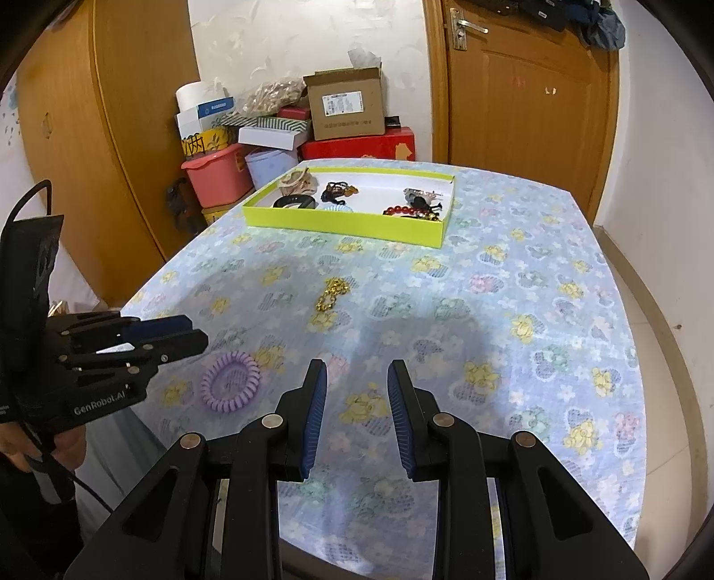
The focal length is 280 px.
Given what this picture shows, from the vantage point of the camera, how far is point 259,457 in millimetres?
60

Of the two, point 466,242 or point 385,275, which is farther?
point 466,242

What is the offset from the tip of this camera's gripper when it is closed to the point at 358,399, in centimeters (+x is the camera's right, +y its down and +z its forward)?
(0.1, 3.1, 4.8)

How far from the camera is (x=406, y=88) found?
0.787 meters

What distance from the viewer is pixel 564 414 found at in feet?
0.459

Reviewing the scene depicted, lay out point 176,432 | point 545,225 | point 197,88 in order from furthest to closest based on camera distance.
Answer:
point 197,88
point 545,225
point 176,432

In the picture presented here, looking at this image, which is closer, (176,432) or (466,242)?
(176,432)

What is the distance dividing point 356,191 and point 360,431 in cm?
34.2

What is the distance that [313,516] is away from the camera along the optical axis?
12.1 centimetres

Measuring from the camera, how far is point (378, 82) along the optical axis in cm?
67.4

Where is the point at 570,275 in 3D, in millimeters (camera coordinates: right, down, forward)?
(236, -26, 232)

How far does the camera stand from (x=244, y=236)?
1.159 ft

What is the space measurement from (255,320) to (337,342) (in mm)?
82

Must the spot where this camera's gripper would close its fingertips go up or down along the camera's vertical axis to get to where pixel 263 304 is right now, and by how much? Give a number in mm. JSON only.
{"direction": "up", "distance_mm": 32}

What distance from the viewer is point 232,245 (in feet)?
1.117

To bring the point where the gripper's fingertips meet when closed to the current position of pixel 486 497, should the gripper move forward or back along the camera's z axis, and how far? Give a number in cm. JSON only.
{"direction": "back", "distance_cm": 8.4}

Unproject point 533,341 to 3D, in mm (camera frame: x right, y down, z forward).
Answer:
(144, 34, 188)

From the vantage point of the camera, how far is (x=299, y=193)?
15.33 inches

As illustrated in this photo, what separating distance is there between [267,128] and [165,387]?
2.791 feet

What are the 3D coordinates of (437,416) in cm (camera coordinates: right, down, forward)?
(2.6, 3.6, 7.8)

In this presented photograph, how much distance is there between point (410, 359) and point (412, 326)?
31mm

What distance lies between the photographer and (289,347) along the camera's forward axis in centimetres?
21.2

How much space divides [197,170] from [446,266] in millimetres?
928

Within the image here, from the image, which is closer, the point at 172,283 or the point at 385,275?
the point at 385,275

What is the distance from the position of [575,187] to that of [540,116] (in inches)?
15.64

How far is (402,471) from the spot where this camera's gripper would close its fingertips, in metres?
0.071

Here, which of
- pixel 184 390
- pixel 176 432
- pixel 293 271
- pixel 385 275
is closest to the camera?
pixel 176 432
